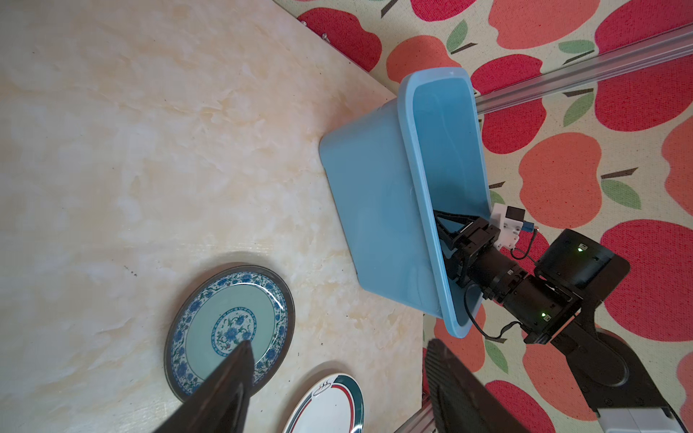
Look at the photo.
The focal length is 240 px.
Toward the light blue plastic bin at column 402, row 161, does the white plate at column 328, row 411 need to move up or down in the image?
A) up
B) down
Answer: A)
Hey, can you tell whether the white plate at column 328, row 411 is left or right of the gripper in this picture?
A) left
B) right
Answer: A)
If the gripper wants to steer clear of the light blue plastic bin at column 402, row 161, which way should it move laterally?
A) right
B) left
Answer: B)
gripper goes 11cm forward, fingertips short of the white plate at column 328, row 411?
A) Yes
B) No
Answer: A)
